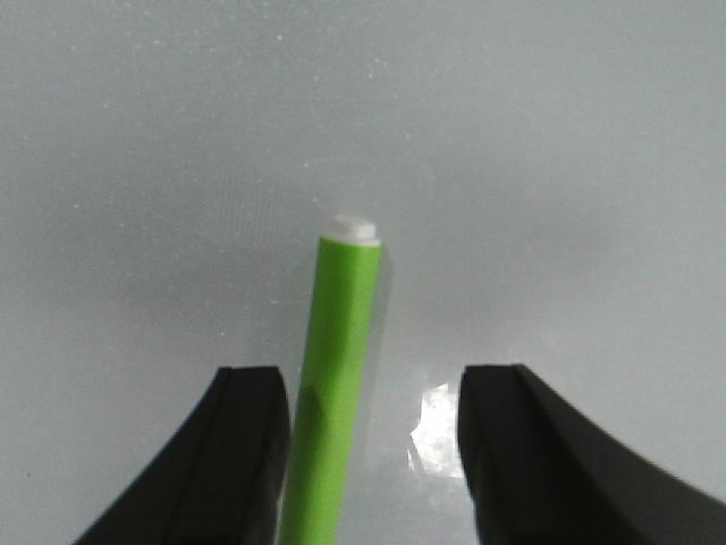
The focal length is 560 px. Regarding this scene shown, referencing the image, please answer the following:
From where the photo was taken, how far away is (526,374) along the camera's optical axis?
0.106m

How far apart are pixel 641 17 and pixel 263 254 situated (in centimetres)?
11.4

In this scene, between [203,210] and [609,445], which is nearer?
[609,445]

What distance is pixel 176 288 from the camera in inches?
5.99

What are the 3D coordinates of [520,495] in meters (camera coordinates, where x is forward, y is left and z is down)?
(0.078, -0.022, 0.033)

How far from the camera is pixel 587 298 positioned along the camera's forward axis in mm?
150

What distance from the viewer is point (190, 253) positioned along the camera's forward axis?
5.94 inches

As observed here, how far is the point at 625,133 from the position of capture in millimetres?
145

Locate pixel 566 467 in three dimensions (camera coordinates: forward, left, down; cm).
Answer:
(8.0, -3.0, 3.0)

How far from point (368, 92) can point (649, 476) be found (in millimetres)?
107

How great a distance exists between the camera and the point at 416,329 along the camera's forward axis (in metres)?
0.152

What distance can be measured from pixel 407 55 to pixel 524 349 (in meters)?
0.083

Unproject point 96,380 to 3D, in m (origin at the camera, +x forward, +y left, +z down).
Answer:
(0.156, 0.072, 0.033)

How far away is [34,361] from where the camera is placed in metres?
0.155

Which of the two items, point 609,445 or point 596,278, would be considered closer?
point 609,445

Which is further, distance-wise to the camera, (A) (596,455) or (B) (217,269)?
(B) (217,269)

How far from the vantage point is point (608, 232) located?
0.484 feet

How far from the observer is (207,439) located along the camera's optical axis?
8.7 cm

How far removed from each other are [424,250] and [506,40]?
5.7 centimetres

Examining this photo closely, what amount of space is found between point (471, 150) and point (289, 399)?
8.3 cm

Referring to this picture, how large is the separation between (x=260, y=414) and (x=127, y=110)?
9.5cm
